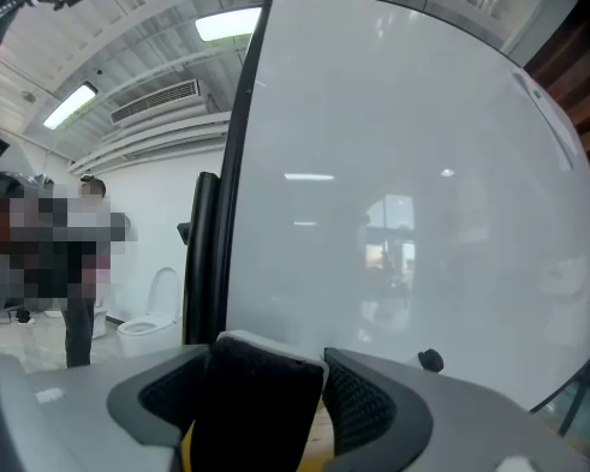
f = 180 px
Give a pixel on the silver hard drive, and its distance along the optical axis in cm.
no silver hard drive visible

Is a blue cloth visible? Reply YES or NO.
NO

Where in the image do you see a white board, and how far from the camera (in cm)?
column 407, row 197, 16.4cm

